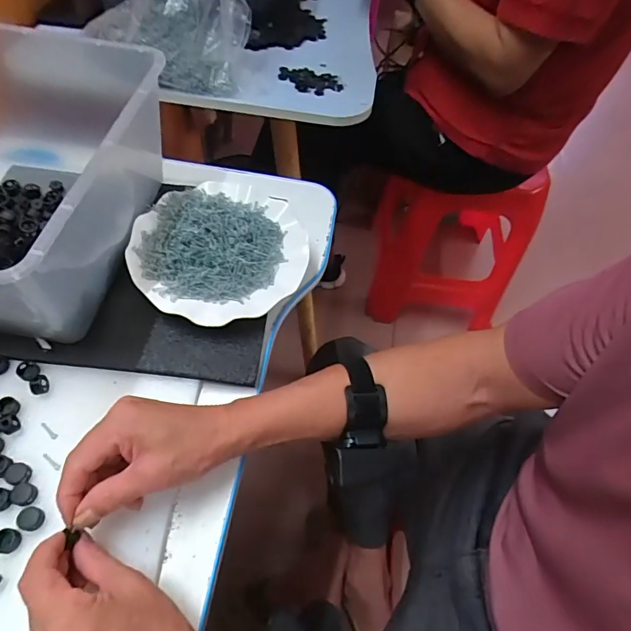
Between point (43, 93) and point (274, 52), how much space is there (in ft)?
1.030

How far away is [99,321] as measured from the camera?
439mm

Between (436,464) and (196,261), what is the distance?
15.07 inches

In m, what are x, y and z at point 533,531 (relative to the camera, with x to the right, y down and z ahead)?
(0.190, 0.187, 0.382)

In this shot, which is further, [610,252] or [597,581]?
[610,252]

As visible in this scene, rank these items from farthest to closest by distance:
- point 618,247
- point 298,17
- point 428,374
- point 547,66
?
point 618,247 → point 298,17 → point 547,66 → point 428,374

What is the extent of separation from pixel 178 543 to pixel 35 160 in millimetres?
498

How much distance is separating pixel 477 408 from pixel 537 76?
19.64 inches

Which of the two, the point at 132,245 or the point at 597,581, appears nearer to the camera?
the point at 597,581

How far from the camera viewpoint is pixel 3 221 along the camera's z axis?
46.4 cm

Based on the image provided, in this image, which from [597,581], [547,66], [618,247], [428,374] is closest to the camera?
[597,581]

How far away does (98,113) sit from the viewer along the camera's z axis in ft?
1.907

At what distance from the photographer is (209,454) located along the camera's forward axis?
33.8cm

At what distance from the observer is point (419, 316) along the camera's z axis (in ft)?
4.094

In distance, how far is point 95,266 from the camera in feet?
1.425

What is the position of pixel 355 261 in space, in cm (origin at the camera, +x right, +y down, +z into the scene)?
(12.5, -16.7, 136.9)

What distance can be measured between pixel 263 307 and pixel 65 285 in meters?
0.185

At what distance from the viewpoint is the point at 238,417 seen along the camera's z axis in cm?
35.8

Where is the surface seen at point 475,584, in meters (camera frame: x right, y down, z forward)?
(0.150, 0.252, 0.412)

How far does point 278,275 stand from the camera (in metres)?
0.470

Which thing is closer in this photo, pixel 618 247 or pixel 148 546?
pixel 148 546

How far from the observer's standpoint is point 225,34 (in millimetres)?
579

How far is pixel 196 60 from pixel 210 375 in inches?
16.30
